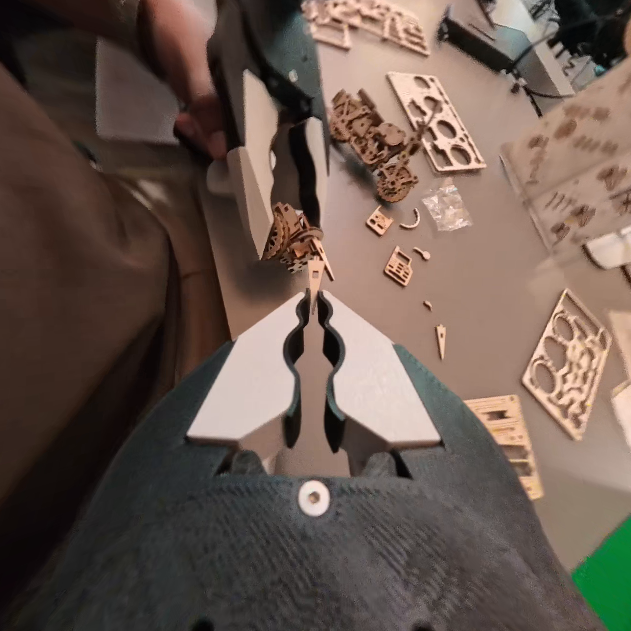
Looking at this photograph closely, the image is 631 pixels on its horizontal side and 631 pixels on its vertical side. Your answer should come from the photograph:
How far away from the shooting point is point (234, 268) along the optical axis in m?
0.222

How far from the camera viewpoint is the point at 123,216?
0.700 ft

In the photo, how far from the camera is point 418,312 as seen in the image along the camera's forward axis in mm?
268

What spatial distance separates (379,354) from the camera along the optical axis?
0.090 m

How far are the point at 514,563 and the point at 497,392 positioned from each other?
0.913 feet

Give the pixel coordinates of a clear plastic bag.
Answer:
[445, 208]

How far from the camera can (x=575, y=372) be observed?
12.25 inches

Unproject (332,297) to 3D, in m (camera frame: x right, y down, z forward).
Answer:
(0.008, -0.008, 0.122)

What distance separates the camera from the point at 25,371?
12.1 cm

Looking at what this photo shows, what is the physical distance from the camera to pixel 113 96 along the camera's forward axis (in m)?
0.684

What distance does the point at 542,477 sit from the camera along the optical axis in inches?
10.20

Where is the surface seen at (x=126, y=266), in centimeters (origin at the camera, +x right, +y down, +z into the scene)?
(-12.4, -3.2, 17.4)

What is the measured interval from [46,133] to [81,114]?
3.947 feet

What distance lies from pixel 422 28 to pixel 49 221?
0.590 m

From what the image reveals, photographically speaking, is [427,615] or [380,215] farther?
[380,215]

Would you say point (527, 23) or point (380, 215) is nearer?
point (380, 215)

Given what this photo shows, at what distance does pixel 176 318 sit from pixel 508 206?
437 mm

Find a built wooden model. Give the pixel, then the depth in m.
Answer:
(372, 143), 0.272 m

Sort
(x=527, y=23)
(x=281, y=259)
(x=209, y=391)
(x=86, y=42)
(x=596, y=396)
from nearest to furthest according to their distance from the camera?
(x=209, y=391), (x=281, y=259), (x=596, y=396), (x=527, y=23), (x=86, y=42)

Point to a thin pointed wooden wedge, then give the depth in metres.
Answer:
[315, 280], 0.155 metres
